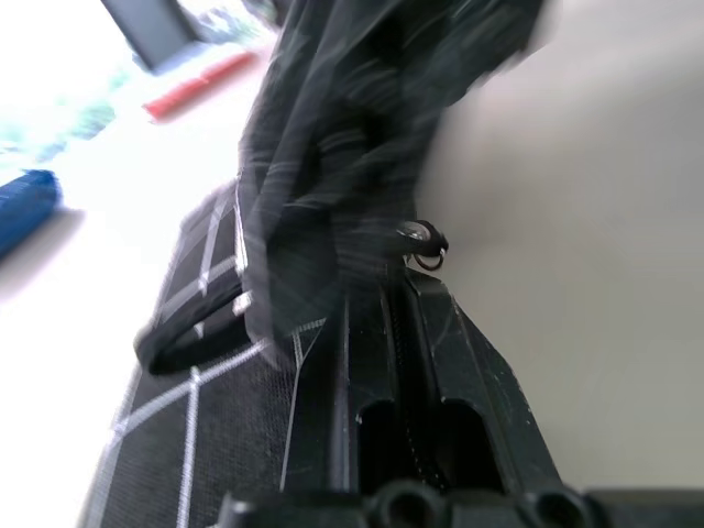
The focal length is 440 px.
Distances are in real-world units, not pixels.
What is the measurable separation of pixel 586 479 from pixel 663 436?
1.8 cm

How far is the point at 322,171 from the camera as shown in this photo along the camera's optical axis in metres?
0.076

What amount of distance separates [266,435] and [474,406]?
6.6cm

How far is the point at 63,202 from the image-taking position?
451 millimetres

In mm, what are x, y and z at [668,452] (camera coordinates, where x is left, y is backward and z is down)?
(-62, -85, 37)

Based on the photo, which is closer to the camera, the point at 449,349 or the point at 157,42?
the point at 449,349

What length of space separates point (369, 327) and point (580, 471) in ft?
0.186

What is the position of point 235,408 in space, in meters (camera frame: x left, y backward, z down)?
(0.031, -0.115, 0.038)

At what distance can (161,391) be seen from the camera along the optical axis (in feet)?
0.435

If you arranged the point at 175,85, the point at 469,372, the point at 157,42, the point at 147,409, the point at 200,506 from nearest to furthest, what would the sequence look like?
the point at 469,372, the point at 200,506, the point at 147,409, the point at 175,85, the point at 157,42

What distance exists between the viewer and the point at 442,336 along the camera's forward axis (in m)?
0.067

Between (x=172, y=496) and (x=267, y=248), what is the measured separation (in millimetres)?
74

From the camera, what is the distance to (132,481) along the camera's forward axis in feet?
0.390

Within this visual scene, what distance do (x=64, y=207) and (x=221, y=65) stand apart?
0.246 meters

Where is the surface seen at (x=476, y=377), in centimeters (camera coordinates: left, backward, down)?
(-1.8, -6.2, 1.6)

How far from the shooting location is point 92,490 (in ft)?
0.415

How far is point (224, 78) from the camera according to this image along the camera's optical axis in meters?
0.536

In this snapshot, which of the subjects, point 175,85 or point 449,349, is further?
point 175,85

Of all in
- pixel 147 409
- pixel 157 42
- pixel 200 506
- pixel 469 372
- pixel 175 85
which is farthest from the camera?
pixel 157 42

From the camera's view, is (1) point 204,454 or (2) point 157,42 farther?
(2) point 157,42

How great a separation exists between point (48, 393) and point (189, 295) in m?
0.132

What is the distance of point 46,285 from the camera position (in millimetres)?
300

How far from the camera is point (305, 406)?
63 mm
